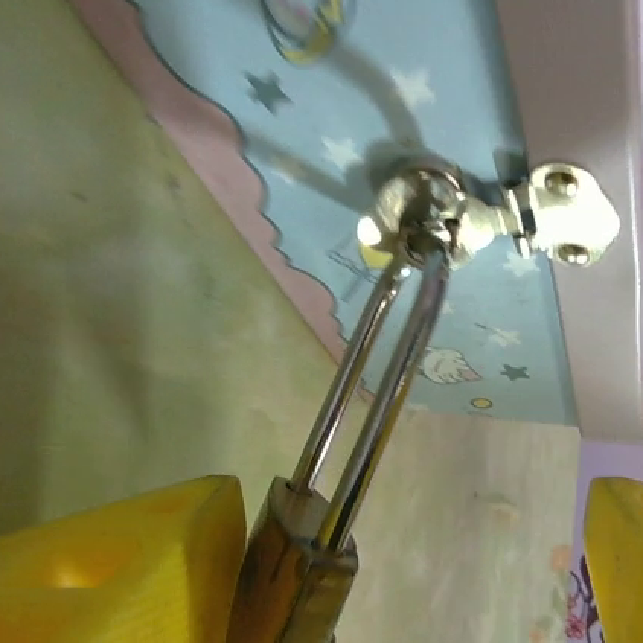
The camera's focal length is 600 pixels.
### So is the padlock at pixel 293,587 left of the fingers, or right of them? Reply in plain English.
Going by the photo, left.

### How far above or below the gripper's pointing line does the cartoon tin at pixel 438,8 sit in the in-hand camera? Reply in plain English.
6.6 cm up.

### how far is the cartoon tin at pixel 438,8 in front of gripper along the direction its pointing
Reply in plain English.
0.8 cm along the approach axis.

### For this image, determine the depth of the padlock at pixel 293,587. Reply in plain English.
The padlock at pixel 293,587 sits about 7.8 cm away.

